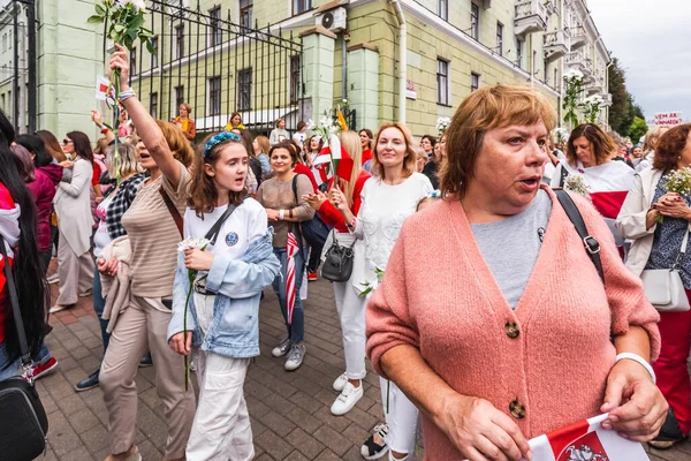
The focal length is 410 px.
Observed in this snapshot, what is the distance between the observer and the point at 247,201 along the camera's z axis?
2594 mm

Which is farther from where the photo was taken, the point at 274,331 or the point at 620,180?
the point at 274,331

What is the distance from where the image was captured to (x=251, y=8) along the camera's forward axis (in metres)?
16.5

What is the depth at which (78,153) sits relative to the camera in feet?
18.2

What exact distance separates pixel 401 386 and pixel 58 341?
4.94 m

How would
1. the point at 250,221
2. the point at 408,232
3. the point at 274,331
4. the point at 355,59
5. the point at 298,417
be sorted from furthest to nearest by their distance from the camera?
the point at 355,59
the point at 274,331
the point at 298,417
the point at 250,221
the point at 408,232

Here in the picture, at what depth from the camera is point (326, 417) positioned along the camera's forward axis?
3256 mm

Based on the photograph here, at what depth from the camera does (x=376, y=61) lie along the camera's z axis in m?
12.5

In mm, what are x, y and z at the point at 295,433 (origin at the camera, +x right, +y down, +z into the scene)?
(-376, 1526, 3057)

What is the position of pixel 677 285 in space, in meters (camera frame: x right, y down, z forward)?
(2.33, 0.38, 2.86)

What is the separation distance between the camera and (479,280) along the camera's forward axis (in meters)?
1.29

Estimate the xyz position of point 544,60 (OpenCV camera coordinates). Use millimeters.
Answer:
(11881, -10159, 24344)

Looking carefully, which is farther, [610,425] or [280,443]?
[280,443]

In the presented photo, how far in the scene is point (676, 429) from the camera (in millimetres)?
2947

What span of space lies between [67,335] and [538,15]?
23.0 m

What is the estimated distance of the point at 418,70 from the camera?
1384 centimetres

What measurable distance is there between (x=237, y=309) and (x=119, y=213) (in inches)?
54.9

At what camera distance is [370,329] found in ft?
5.09

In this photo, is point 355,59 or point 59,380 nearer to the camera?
point 59,380

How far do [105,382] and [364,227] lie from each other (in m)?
2.00

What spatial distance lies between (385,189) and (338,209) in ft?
1.66

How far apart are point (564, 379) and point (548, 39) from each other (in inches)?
1104

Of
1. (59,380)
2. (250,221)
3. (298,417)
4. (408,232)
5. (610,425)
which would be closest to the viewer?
(610,425)
